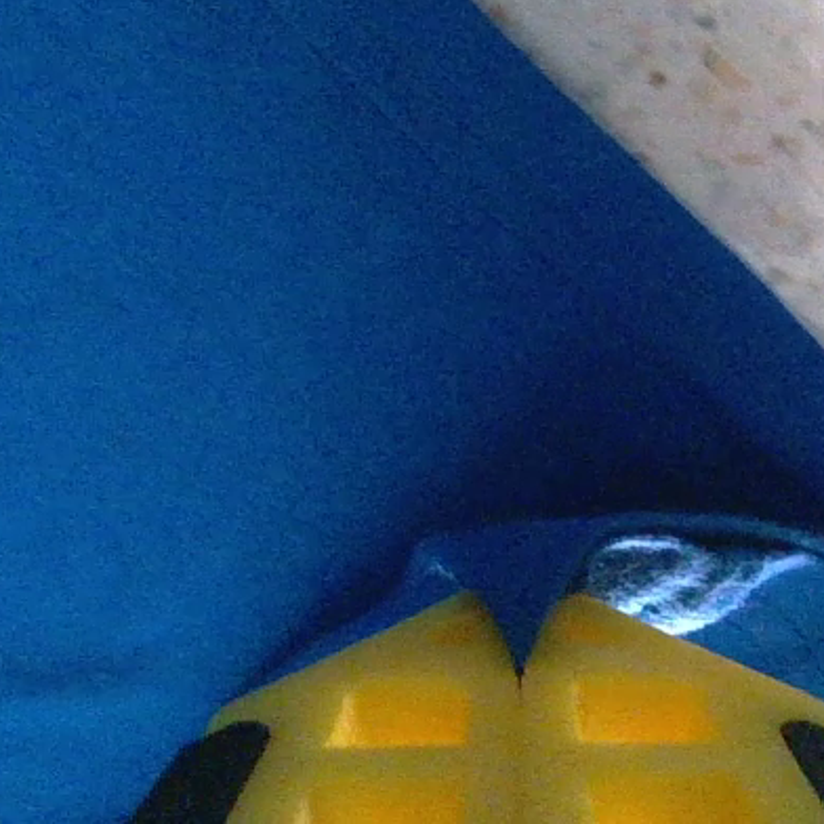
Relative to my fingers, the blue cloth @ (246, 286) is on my left.
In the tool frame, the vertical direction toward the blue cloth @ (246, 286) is up.
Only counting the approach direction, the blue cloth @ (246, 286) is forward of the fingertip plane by 4.4 cm.
